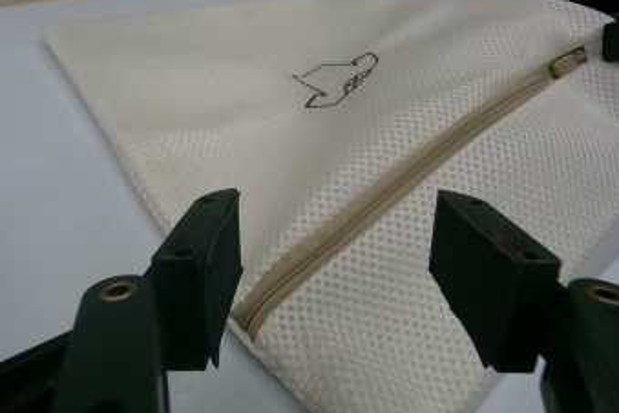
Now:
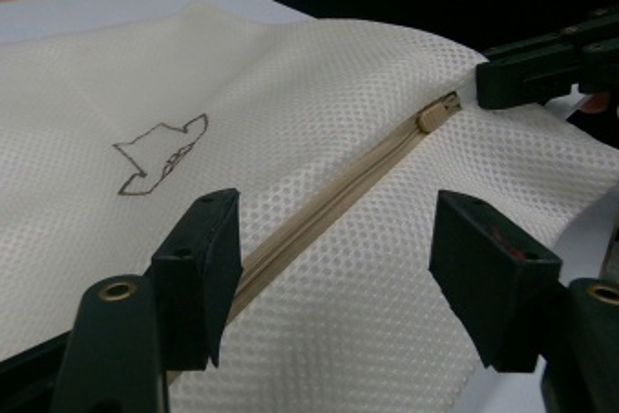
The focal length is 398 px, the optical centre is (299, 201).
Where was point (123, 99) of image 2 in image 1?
[284, 45]
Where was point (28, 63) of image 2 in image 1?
[203, 16]
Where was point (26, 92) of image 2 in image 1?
[208, 36]
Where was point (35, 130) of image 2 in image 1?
[223, 62]
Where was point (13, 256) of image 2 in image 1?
[232, 142]
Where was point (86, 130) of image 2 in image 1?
[262, 65]
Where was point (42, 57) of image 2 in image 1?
[213, 13]
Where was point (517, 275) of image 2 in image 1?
on the gripper
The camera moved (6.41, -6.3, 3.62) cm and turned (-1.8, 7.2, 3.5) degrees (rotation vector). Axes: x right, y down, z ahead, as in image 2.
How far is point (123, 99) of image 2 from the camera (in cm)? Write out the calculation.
Same point in image 1: (284, 45)
Lens distortion: small
Without the rotation = (284, 45) rotated by (1.8, -7.2, -3.5) degrees = (223, 31)
Disparity in x = 223 − 123 = 100 px
Pixels from centre = 223 − 299 = -76 px
Depth = (focal length × move right − pixels from centre × move ahead) / disparity = (398 × 6.41 − (-76) × 3.62) / 100 = (2551.18 − (-275.12)) / 100 = 2826.3 / 100 = 28.3 cm
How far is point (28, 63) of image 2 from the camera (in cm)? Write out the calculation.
Same point in image 1: (203, 16)
Lens distortion: small
Without the rotation = (203, 16) rotated by (1.8, -7.2, -3.5) degrees = (134, 1)
Disparity in x = 134 − 28 = 106 px
Pixels from centre = 134 − 299 = -165 px
Depth = (focal length × move right − pixels from centre × move ahead) / disparity = (398 × 6.41 − (-165) × 3.62) / 106 = (2551.18 − (-597.3)) / 106 = 3148.48 / 106 = 29.7 cm
